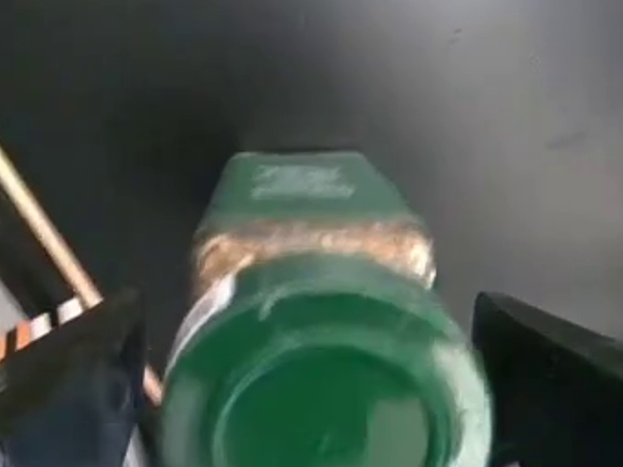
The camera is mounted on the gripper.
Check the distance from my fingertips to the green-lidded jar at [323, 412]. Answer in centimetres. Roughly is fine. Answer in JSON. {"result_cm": 3}
